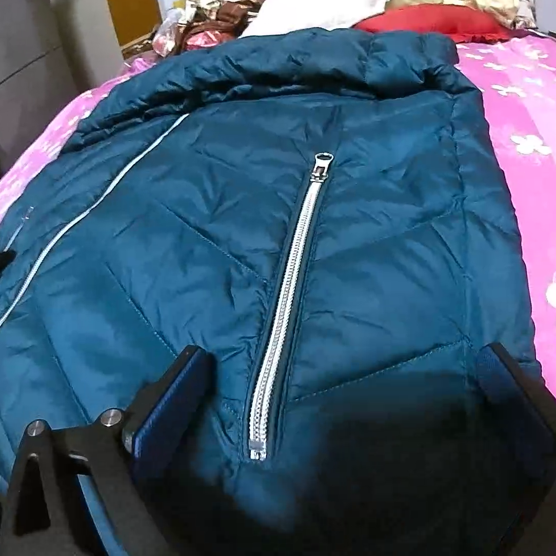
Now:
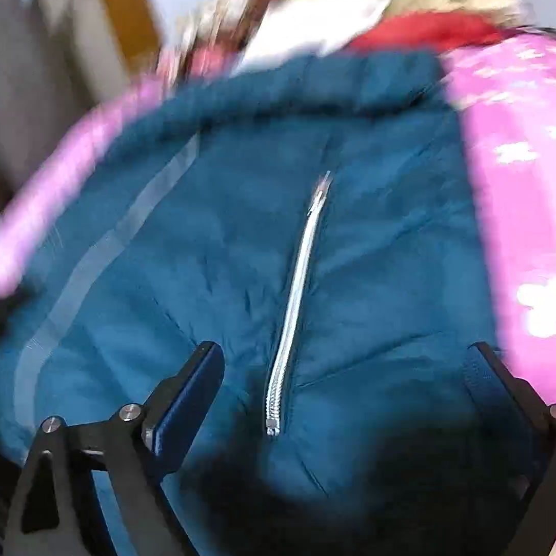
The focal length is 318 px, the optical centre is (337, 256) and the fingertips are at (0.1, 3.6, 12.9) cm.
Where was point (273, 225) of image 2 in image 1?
[264, 200]
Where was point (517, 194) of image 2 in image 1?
[536, 187]
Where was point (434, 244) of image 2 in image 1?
[454, 234]
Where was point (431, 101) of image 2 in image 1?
[444, 84]
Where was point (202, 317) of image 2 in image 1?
[173, 303]
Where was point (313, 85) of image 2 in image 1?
[317, 57]
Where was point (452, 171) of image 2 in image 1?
[470, 154]
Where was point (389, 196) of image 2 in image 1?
[399, 177]
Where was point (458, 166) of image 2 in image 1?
[480, 150]
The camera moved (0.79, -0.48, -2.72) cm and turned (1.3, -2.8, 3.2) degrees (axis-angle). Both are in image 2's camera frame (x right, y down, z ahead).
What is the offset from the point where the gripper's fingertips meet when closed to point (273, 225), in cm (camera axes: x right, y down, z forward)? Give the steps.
Same point in image 1: (264, 200)
Lens distortion: too large to triangulate
Estimated depth: about 18.6 cm
Right of the camera = (x - centre x) * depth / focal length = (273 - 337) * 18.6 / 318 = -3.7 cm
Down from the camera = (y - centre y) * depth / focal length = (225 - 256) * 18.6 / 318 = -1.8 cm
Offset = (right, down, depth) - fingertips = (-3.7, -1.8, 18.6) - (0.1, 3.6, 12.9) = (-3.8, -5.4, 5.7) cm
Between the fingers? no
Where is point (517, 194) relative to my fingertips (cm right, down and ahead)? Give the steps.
Same point in image 1: (536, 187)
Lens distortion: too large to triangulate
Estimated depth: about 19.9 cm
Right of the camera: about 12.9 cm
Down from the camera: about -4.5 cm
Offset = (right, down, depth) - fingertips = (12.9, -4.5, 19.9) - (0.1, 3.6, 12.9) = (12.8, -8.1, 7.0) cm
Between the fingers? no
